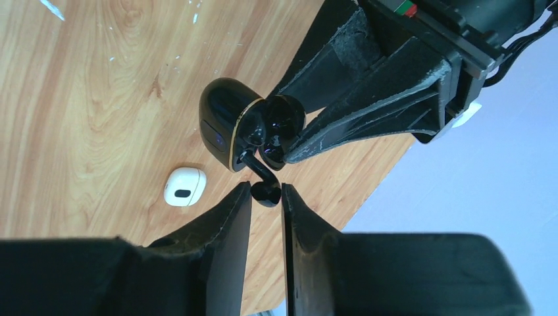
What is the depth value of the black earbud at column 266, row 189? 144 mm.
